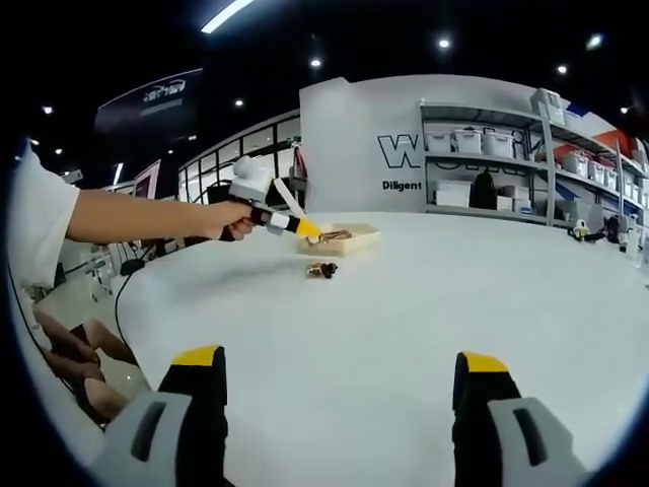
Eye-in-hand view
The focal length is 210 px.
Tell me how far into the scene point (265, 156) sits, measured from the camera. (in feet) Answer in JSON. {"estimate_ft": 12}
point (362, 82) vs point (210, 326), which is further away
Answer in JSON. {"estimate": "point (362, 82)"}
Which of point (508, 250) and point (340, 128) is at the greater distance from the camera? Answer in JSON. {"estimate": "point (340, 128)"}
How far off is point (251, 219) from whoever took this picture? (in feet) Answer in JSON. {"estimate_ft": 1}
